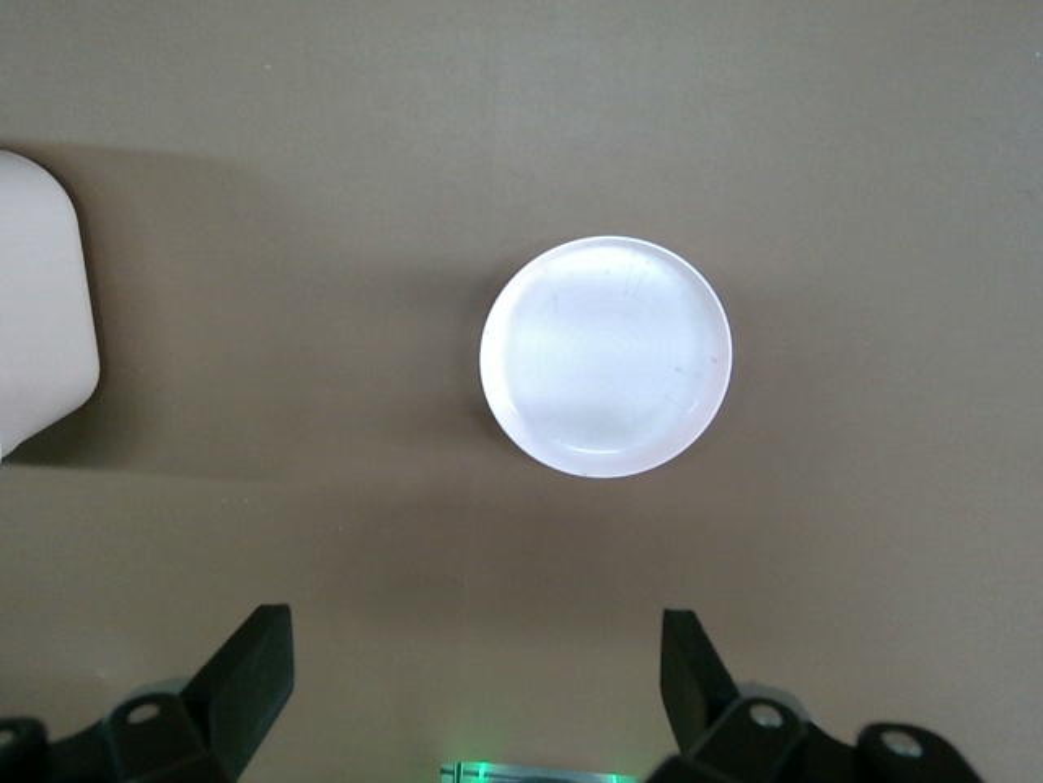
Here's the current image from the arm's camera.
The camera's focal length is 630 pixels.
[request] the pink plate broader than 100 millimeters
True or false?
[reply] True.
[request] how far apart the pink plate at (607, 356) and the box at (41, 304)
In mm, please.
[reply] 392 millimeters.
[request] Depth of the box from the viewer? In mm, please.
[reply] 418 millimeters.
